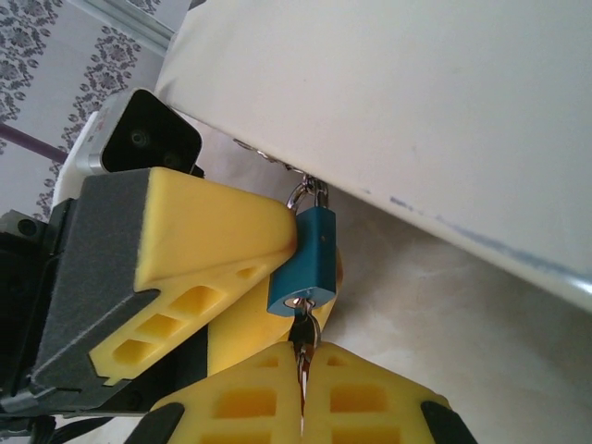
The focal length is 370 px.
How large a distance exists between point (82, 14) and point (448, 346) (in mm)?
786

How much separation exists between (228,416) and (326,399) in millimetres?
19

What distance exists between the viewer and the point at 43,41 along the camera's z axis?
59.9cm

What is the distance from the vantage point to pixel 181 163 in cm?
17.5

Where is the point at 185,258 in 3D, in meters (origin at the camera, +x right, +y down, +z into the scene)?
(-0.025, 0.007, 0.082)

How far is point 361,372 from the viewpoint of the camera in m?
0.075

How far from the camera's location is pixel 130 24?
2.195ft

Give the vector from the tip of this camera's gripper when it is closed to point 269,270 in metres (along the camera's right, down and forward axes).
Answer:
(-0.007, -0.024, 0.000)

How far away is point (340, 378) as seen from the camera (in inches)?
2.85

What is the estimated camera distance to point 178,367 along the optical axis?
0.446 ft

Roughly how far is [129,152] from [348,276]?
4.24 inches

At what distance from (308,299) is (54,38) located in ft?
2.422

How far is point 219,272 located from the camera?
85 millimetres

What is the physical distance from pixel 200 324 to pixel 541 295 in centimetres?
9.6

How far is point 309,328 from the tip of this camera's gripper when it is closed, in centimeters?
0.9

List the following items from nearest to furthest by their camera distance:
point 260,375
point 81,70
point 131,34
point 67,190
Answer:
point 260,375, point 67,190, point 81,70, point 131,34

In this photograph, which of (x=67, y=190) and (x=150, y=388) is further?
(x=67, y=190)

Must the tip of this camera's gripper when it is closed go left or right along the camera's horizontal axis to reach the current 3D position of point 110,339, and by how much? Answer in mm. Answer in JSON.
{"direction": "left", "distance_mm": 44}

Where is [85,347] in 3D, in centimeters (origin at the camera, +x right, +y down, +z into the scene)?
(-4.8, 2.8, 8.3)

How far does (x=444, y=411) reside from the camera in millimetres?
61

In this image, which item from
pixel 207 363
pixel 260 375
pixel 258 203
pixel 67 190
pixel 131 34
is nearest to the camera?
pixel 260 375

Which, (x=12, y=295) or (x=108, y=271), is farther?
(x=12, y=295)

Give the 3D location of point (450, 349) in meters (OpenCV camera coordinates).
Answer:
(0.051, 0.040, 0.119)

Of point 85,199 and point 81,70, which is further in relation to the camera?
point 81,70

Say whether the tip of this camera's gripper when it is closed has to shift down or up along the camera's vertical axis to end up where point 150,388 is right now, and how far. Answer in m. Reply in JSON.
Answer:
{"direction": "down", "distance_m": 0.022}

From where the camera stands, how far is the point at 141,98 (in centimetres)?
15.4

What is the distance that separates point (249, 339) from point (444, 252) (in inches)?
2.94
